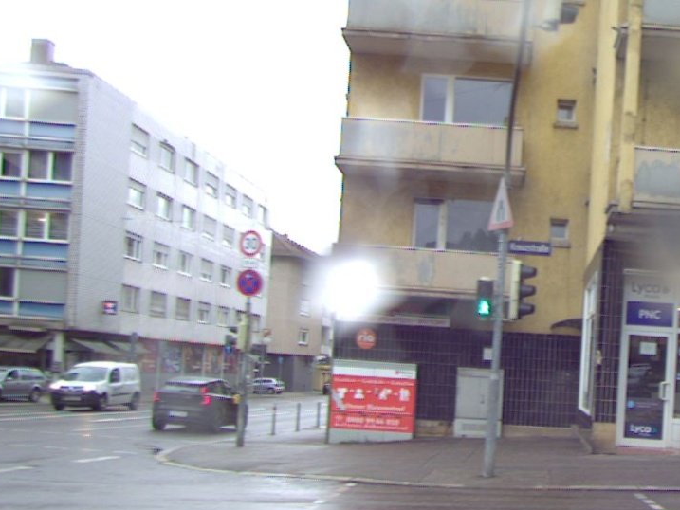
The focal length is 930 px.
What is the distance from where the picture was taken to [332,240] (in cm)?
2357

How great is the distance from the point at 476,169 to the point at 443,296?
2961 mm

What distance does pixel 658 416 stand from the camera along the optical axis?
651 inches

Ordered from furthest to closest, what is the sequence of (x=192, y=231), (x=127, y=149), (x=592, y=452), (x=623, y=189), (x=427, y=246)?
(x=192, y=231) → (x=127, y=149) → (x=427, y=246) → (x=592, y=452) → (x=623, y=189)

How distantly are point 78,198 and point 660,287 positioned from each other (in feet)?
123

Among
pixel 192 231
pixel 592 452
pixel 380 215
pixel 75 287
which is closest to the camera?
pixel 592 452

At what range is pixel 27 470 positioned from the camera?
15212 millimetres

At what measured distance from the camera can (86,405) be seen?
36.5 metres

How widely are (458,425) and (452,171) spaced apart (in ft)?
19.1

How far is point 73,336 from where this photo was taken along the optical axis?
5036cm

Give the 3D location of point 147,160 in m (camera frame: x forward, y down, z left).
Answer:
(57.75, -5.03, 10.62)

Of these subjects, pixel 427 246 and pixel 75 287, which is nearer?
pixel 427 246

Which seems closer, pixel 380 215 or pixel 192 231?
pixel 380 215

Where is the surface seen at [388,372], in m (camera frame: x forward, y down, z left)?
(22.58, 2.71, -1.20)

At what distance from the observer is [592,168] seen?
64.4 ft

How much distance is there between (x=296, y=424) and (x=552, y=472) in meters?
17.9

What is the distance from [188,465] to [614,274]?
818 centimetres

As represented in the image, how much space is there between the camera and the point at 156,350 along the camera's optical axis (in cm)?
5648

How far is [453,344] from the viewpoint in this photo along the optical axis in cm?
2287

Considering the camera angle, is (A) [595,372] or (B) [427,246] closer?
(A) [595,372]

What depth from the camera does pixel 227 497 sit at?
11.5 m

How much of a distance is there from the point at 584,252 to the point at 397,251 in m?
4.37

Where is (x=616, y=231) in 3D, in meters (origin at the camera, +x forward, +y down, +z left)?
(16.32, -0.44, -4.94)
